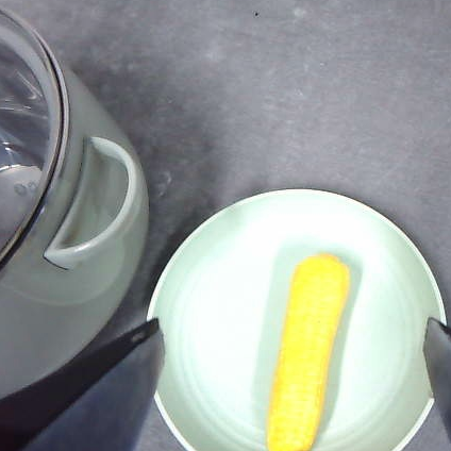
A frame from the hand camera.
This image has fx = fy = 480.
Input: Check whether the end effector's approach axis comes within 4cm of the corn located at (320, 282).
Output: no
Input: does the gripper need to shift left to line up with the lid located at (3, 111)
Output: yes
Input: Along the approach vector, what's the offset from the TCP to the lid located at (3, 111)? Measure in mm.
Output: about 254mm
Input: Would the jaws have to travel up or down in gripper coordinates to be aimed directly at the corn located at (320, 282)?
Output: down
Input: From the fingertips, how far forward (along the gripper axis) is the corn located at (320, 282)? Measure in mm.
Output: about 167mm
